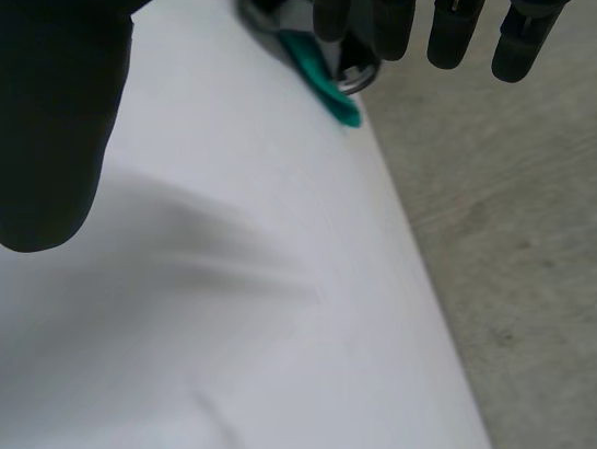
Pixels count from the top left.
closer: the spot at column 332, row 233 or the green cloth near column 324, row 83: the spot at column 332, row 233
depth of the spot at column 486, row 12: 72.2 centimetres
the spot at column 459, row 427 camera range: 51.0 centimetres
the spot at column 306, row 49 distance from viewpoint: 51.9 centimetres
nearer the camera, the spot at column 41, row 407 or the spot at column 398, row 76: the spot at column 41, row 407
